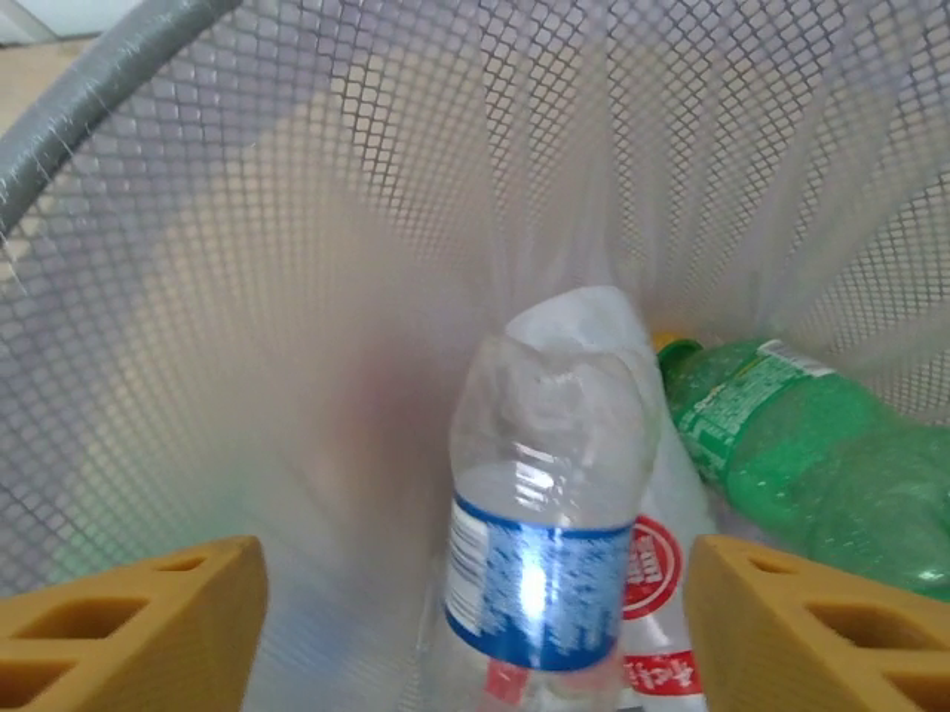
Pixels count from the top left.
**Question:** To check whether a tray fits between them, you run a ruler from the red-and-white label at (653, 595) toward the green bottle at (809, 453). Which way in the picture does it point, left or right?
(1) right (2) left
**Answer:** 1

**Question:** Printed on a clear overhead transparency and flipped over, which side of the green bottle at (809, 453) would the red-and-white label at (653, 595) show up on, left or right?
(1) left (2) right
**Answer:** 2

